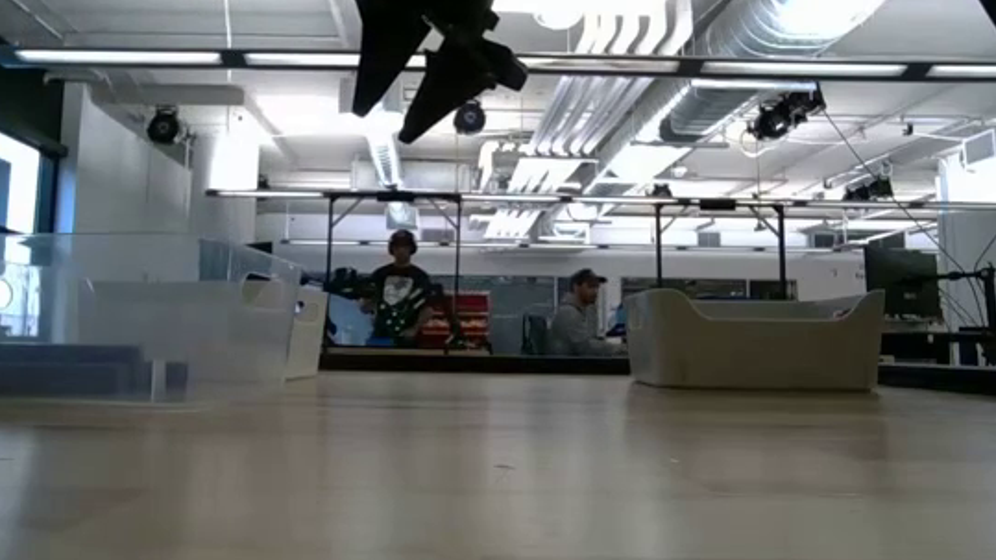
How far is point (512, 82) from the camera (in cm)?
45.7
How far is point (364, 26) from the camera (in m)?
0.39
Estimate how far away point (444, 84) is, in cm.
44.2
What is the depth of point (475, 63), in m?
0.44
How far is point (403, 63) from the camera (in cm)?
38.7
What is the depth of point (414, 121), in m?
0.45
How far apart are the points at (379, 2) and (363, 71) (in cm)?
4.7
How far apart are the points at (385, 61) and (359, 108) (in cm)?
3.7
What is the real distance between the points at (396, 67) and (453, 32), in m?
0.07
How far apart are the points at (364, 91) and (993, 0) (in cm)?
41.7
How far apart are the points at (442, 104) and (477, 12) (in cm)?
6.7
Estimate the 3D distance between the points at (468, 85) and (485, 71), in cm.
3.0
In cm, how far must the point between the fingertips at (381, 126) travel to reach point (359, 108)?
2.9
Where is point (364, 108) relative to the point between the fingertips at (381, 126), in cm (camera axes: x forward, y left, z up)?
-2.8, 0.9, 0.5
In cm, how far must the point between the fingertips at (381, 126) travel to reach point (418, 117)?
3.2
